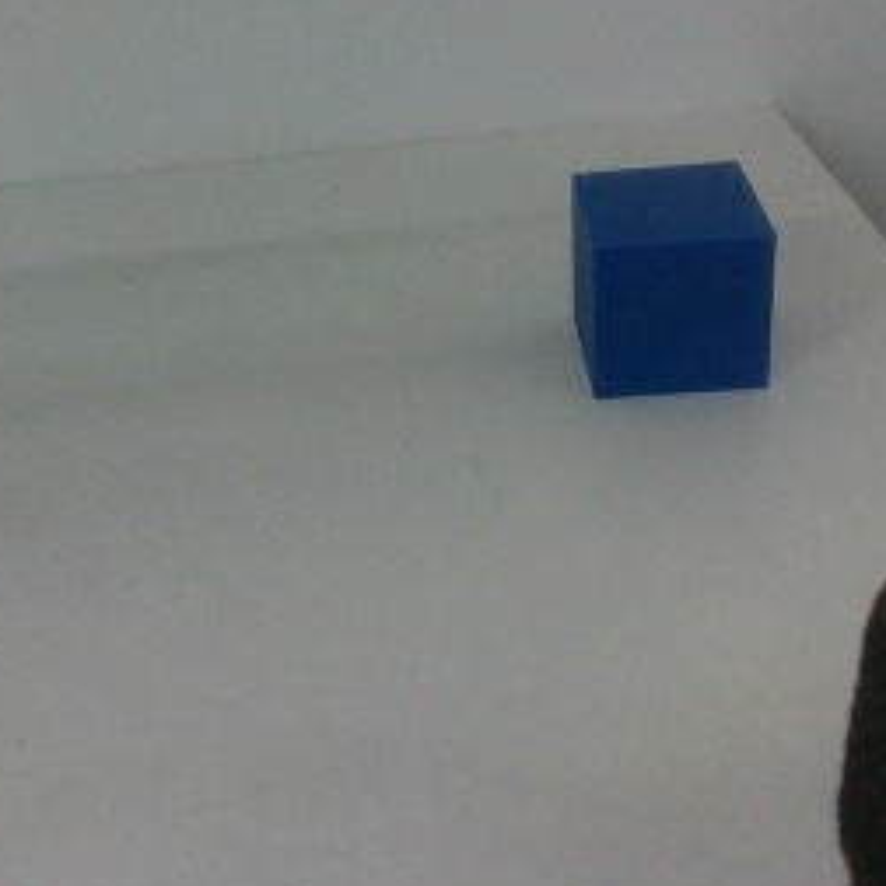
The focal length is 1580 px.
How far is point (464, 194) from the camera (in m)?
0.60
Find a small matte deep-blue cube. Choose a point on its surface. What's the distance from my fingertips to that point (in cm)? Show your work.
Where the fingertips would meet: at (358, 711), depth ≈ 11.9 cm
Small matte deep-blue cube: at (670, 222), depth ≈ 44.8 cm
Forward = object depth - fingertip depth = 44.8 - 11.9 = 32.9 cm
Right of the fingertips ≈ 10.9 cm
Down from the fingertips ≈ -5.0 cm
Total distance = √(forward² + right² + down²) = √(32.9² + 10.9² + (-5.0)²) = 35.0 cm
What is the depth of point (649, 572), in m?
0.40
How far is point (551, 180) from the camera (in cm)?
60.5
